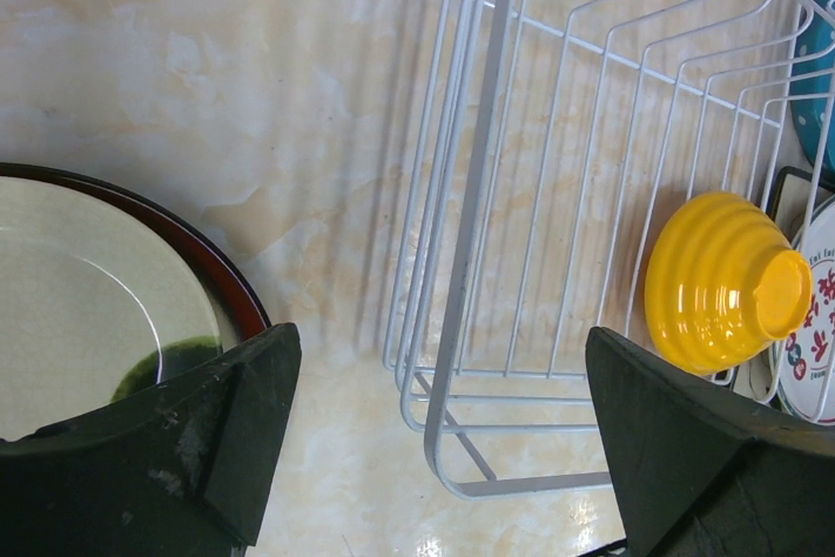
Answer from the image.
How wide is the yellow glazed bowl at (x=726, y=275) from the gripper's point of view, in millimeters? roughly 100 mm
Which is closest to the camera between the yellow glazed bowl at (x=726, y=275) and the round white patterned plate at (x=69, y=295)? the round white patterned plate
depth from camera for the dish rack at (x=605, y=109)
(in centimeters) roughly 32.7 cm
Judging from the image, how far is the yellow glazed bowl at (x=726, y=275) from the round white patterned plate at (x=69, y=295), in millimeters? roughly 329 mm
